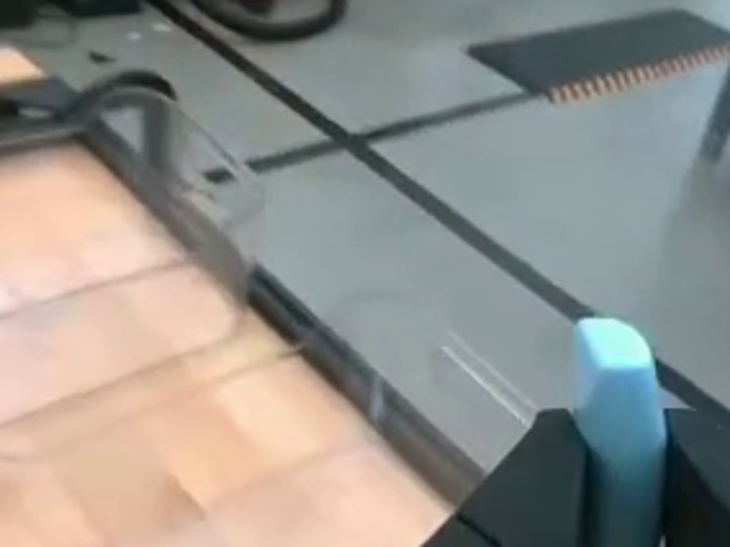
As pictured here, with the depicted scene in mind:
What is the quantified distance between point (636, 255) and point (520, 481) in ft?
7.147

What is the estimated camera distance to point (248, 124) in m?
2.440

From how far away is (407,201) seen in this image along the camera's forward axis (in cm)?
222.9

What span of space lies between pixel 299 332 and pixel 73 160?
27.0cm

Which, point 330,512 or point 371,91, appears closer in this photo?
point 330,512

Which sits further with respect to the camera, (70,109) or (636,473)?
(70,109)

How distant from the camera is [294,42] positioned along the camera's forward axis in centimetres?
287.8

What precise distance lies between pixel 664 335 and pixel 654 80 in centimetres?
148.1

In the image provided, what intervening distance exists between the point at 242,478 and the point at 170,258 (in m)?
0.207

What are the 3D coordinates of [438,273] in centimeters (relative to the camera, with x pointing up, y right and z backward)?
(0.0, 18.0, -200.5)

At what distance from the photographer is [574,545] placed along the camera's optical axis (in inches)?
2.69

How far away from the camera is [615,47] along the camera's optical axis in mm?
3194

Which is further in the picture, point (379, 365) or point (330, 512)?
point (379, 365)

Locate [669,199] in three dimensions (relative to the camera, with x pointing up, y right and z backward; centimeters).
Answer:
(22.5, 90.6, -237.9)

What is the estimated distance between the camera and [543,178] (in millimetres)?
2389

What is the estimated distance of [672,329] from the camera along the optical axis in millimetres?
1917

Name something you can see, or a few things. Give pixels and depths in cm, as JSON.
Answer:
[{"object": "light-blue-handled spoon", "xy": [615, 383], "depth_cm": 9.2}]

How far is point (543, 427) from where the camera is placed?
0.317 ft
